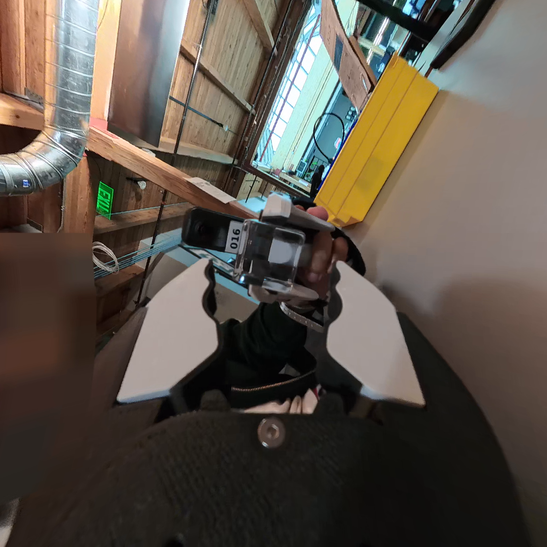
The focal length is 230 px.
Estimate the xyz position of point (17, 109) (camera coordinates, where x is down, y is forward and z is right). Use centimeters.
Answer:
(-122.3, 170.9, -190.4)

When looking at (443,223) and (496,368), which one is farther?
(443,223)

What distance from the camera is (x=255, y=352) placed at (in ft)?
1.31

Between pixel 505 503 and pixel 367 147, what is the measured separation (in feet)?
1.61

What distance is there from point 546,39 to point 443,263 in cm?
21.1

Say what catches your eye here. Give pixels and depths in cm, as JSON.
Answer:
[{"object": "cube", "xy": [269, 257], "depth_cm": 13.6}, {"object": "yellow bin", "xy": [381, 136], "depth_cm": 42.3}, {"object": "tabletop", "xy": [473, 207], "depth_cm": 16.8}]

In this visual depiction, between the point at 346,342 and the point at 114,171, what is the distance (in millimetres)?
4084

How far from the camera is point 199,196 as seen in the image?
201.6 centimetres

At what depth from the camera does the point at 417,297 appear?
0.18m

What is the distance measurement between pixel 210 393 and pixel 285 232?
94mm

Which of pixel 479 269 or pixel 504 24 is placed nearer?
pixel 479 269

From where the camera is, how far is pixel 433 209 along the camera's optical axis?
0.719ft

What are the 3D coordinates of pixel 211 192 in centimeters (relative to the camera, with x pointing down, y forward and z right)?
(-70.9, 200.7, -54.2)

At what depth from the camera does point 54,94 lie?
5.162 feet

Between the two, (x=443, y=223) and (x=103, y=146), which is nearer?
(x=443, y=223)

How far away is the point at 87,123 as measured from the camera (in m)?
1.77

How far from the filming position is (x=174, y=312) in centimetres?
8.7

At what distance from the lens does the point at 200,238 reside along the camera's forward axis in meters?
0.26
